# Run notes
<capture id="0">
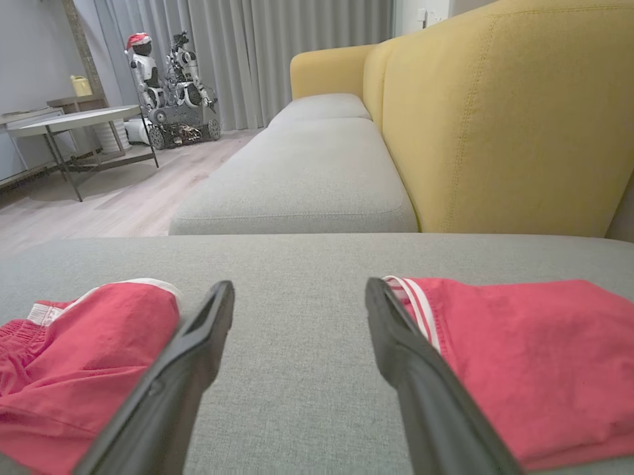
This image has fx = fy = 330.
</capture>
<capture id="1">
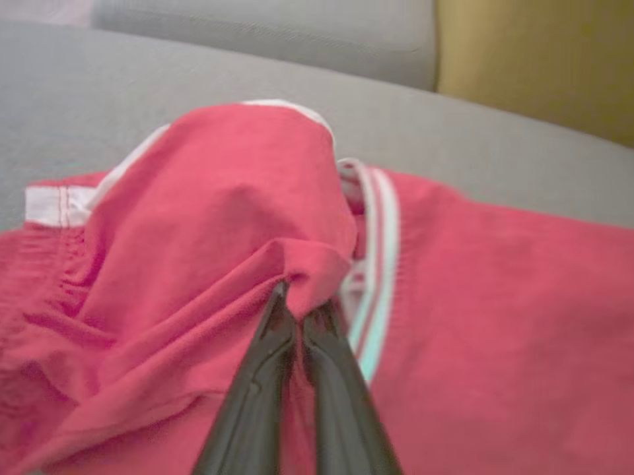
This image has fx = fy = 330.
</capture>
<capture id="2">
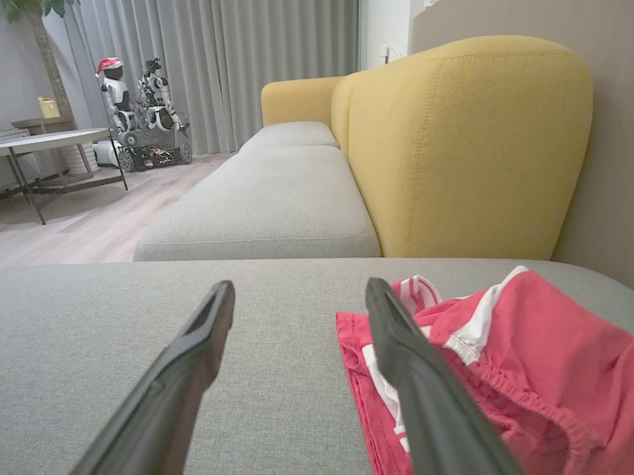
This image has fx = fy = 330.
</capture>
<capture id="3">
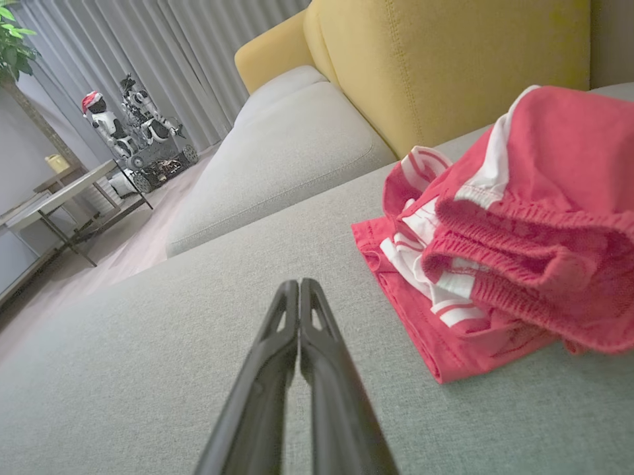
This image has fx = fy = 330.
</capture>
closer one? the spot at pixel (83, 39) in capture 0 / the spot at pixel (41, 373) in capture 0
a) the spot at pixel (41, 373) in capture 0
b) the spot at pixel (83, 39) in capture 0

a)

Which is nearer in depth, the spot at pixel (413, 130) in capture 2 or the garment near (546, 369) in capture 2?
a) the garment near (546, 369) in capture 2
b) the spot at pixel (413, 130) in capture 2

a)

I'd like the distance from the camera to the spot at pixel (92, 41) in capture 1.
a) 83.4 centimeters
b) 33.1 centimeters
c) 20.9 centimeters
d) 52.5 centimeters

b)

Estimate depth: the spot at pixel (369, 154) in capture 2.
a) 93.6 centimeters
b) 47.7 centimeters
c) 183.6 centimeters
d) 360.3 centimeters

a)

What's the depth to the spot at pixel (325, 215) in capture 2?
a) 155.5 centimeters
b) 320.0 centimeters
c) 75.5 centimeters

c)

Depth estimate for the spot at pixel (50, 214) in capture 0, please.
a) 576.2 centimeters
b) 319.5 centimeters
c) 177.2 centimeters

c)

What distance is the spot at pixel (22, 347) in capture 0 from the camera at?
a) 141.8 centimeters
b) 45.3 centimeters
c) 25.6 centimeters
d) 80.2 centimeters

c)

